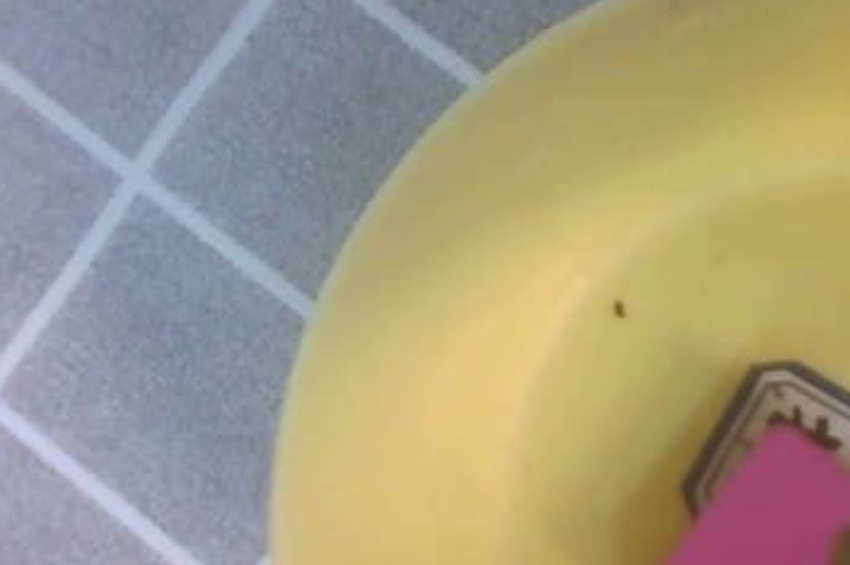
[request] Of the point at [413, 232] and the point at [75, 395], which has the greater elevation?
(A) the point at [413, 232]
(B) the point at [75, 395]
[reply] (A)
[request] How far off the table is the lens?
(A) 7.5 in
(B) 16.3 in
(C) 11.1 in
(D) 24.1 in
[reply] (A)
